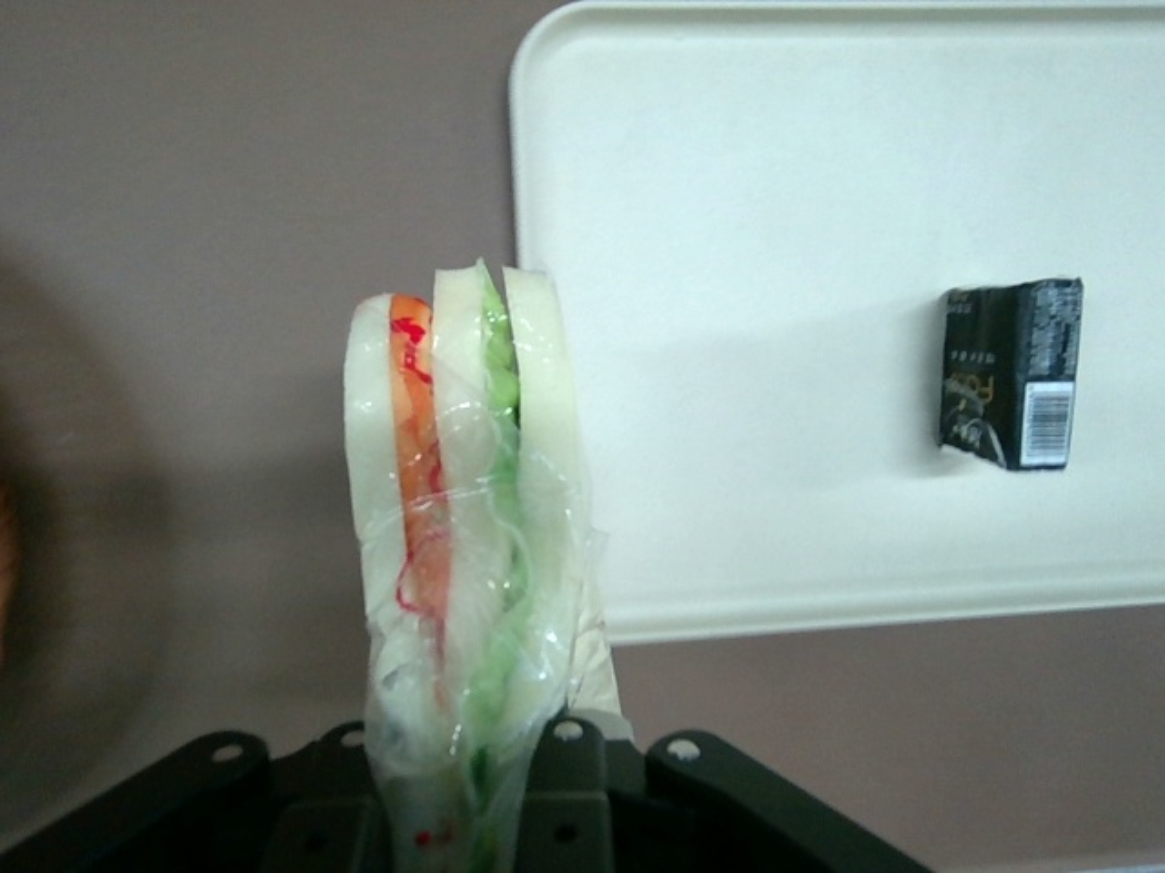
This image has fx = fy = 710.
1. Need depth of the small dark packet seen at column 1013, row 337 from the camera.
Around 10.4 inches.
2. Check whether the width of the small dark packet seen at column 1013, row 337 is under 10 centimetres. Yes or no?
Yes.
